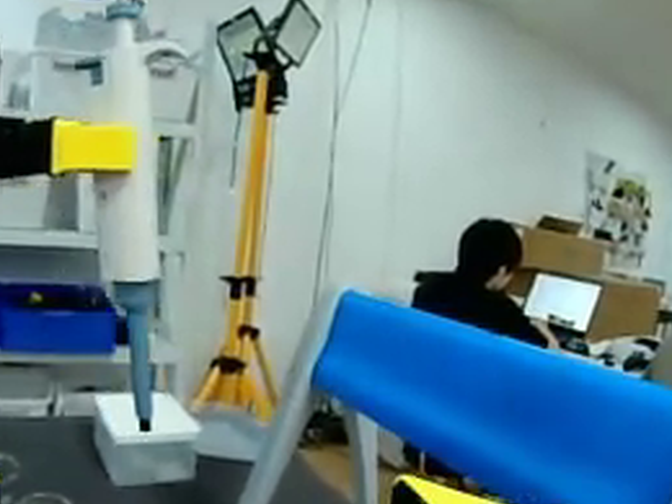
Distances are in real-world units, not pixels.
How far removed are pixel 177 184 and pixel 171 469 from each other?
1799mm

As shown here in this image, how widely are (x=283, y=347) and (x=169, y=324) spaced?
2.331 ft

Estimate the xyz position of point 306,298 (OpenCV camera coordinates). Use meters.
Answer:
(-0.151, 0.236, 2.787)

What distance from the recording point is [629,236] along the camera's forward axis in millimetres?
4493

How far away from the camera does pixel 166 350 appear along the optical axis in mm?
1990

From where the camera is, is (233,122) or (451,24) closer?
(233,122)

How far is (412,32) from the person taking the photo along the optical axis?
3.056 metres

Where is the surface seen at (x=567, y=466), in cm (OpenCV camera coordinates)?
(10.2, 8.5, 20.3)

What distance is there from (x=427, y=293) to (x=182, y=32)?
1.641 metres

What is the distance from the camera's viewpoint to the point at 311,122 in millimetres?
2741

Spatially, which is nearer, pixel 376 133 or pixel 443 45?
pixel 376 133

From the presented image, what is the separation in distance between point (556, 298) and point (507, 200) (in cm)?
154.8

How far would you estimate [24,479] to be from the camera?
1.625 ft

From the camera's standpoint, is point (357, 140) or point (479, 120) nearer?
point (357, 140)

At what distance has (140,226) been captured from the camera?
26.1cm

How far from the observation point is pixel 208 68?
1.960 meters

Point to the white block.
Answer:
(143, 438)

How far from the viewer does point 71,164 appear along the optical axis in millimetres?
229
